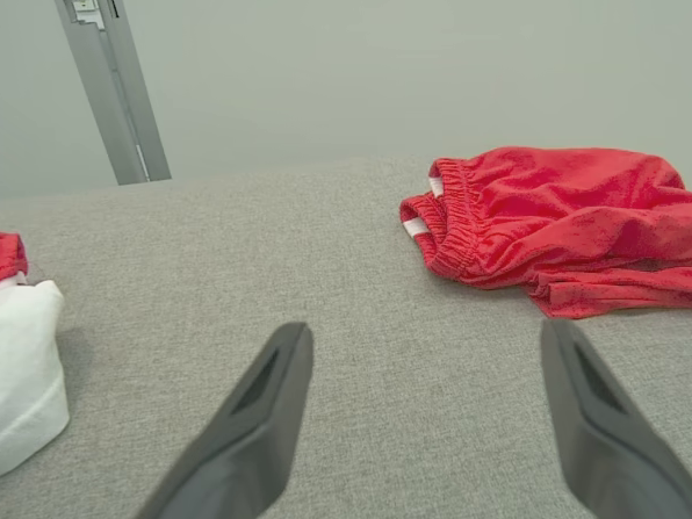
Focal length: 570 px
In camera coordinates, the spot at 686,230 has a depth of 286 mm.
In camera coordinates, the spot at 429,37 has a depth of 762 mm.
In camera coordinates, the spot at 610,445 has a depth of 76 mm.
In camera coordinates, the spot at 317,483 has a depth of 224 mm.
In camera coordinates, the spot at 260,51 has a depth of 742 mm.
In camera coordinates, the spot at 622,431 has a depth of 77 mm.
